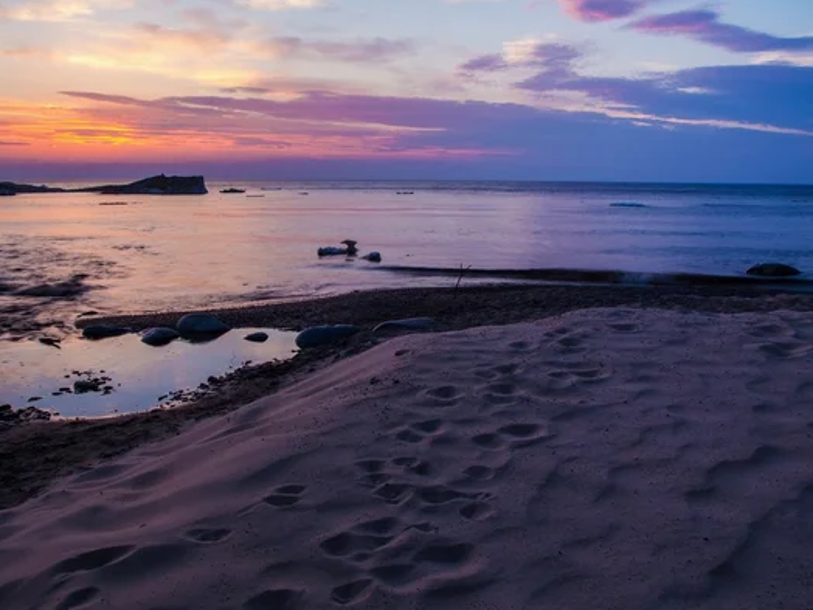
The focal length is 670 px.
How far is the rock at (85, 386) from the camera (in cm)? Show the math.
Opposite edges: (73, 385), (102, 383)
Real size ≈ 34.7 cm
Size in the image = √((102 - 73)² + (385 - 383)²) = 29 px
Depth = focal length × real size / size in the image = 670 × 34.7 / 29 = 801.7 cm
